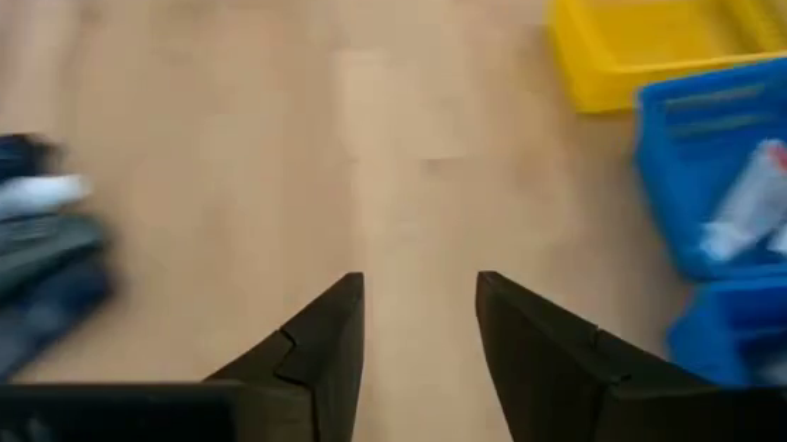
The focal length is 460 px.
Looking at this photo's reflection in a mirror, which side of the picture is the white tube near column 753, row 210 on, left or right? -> left
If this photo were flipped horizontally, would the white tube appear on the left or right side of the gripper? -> left
